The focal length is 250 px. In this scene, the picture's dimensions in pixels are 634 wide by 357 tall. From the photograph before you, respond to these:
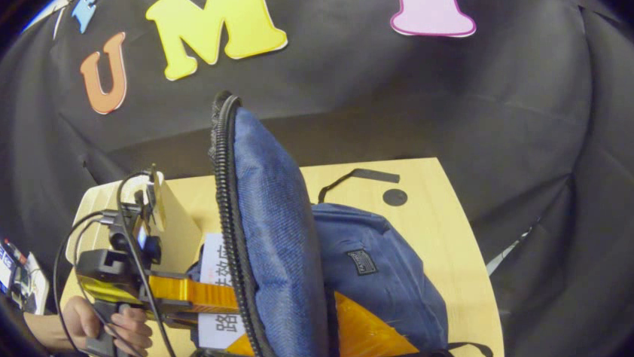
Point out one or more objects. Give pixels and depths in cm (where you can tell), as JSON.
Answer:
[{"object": "table", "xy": [444, 245], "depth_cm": 37.9}, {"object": "held book", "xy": [214, 268]}, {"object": "white bookshelf", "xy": [177, 220], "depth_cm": 45.5}]

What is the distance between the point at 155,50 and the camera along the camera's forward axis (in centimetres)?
48.6

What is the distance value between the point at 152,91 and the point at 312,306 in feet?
2.528

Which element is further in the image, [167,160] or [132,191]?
[167,160]

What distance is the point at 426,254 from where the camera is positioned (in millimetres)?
376

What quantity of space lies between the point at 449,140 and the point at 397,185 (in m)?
0.187

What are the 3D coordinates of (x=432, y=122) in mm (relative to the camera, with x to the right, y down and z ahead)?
(262, -153, 517)

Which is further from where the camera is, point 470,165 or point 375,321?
point 470,165

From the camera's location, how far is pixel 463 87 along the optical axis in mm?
440

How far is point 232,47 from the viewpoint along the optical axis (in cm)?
47.8

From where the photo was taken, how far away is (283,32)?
1.453 ft

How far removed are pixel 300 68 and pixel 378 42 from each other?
0.574 feet

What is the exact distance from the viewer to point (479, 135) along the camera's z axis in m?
0.500

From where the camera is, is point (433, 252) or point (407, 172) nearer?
point (433, 252)

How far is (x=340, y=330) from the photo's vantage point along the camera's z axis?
0.090 m

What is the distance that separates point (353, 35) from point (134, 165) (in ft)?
2.769

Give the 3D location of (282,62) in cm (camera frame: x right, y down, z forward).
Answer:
(-7.3, -29.0, 48.6)

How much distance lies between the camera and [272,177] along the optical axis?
84 millimetres
